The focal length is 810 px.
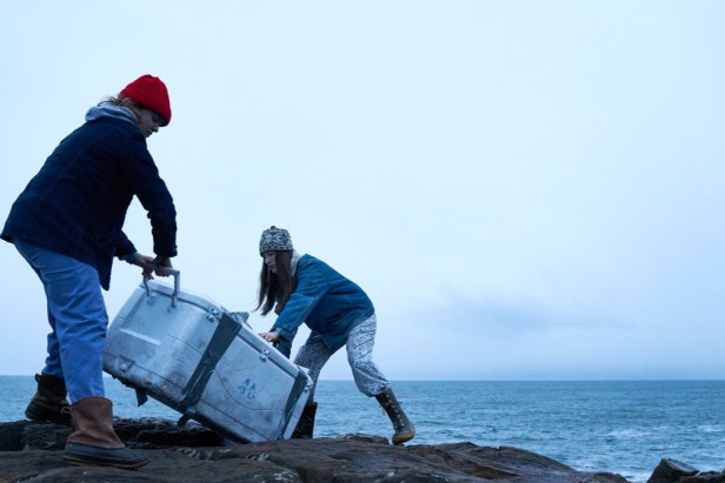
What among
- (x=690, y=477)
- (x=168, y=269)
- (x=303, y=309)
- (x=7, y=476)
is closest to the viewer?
(x=7, y=476)

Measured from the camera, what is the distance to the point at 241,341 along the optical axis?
5.35m

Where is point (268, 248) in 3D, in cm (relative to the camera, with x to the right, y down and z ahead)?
(-75, 6, 648)

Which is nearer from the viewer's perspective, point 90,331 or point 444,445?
point 90,331

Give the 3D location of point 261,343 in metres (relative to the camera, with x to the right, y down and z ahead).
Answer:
(-0.68, 0.70, 5.47)

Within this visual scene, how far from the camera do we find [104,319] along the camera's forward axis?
15.2 ft

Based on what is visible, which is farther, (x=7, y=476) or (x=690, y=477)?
(x=690, y=477)

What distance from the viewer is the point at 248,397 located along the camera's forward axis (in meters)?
5.46

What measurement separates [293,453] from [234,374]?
2.14ft

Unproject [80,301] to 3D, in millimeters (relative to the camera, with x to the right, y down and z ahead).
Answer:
(-1583, 338, 4536)

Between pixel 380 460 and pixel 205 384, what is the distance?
1.22 meters

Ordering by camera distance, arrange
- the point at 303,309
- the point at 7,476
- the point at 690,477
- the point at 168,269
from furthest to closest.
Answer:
the point at 690,477 → the point at 303,309 → the point at 168,269 → the point at 7,476

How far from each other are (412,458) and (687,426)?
48.3 meters

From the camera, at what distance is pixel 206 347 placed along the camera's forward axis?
5.13 meters

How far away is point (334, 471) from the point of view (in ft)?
15.3

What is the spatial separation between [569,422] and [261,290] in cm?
4941

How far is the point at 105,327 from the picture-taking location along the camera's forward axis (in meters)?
4.64

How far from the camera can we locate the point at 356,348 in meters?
6.71

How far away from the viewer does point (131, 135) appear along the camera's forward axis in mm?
4775

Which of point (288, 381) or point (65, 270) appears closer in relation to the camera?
point (65, 270)

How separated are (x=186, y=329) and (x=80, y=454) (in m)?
1.03

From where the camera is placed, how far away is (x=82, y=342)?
446 centimetres

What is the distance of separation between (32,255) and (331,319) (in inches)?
108
